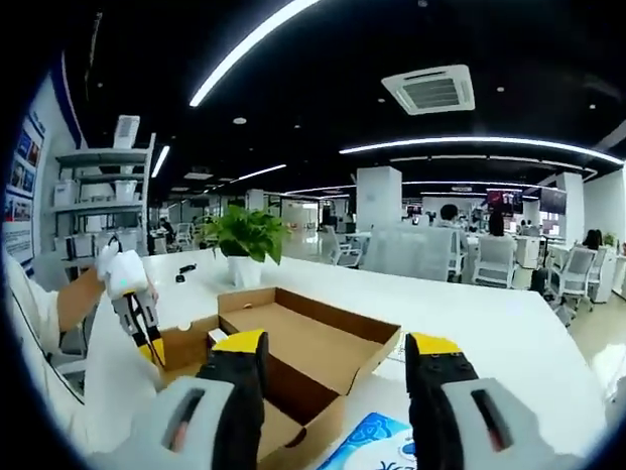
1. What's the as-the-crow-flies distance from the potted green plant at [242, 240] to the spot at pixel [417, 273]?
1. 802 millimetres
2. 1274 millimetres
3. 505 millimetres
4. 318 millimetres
1
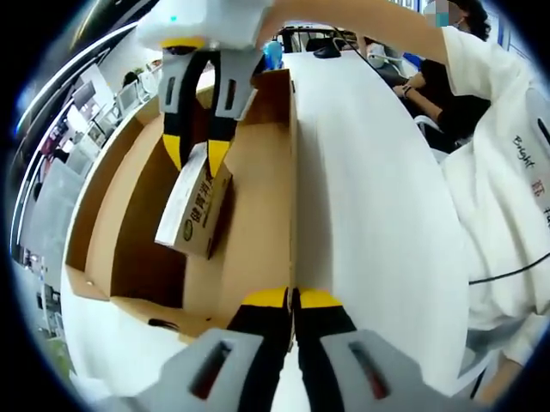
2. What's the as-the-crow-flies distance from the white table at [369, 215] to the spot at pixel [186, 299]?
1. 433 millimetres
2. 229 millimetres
2
